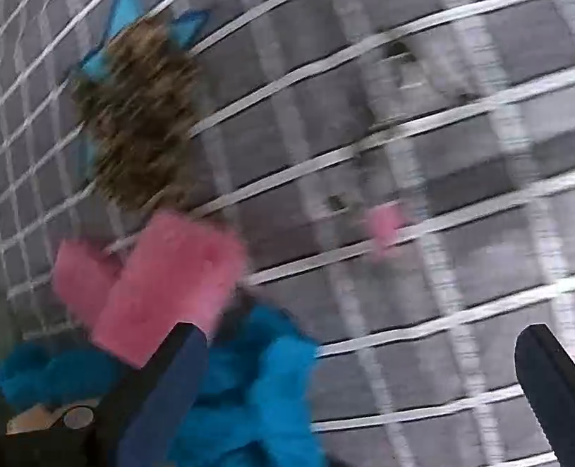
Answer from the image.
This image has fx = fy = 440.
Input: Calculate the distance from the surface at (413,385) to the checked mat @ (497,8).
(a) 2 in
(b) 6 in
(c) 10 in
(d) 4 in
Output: (b) 6 in
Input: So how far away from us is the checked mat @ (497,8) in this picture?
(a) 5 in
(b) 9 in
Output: (a) 5 in
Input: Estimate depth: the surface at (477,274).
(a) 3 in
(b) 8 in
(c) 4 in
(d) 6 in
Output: (d) 6 in
